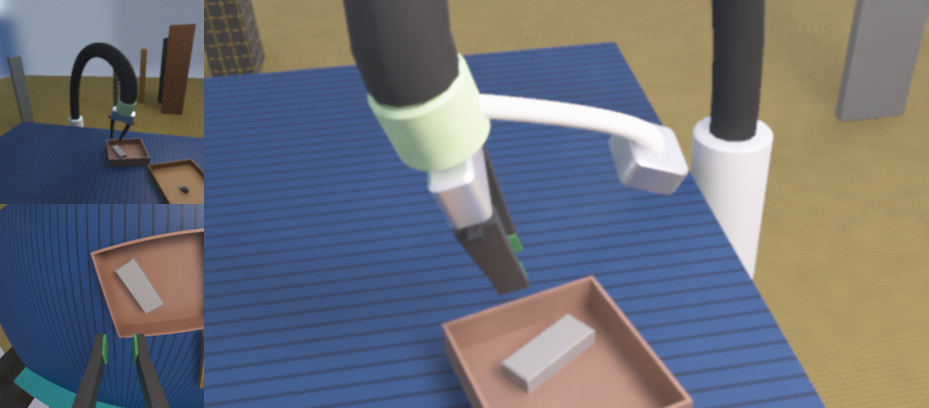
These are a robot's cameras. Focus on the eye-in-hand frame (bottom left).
The approach-axis offset between the TCP and the block is 3.0 inches.
Aligning the TCP with the block requires a shift to the right.
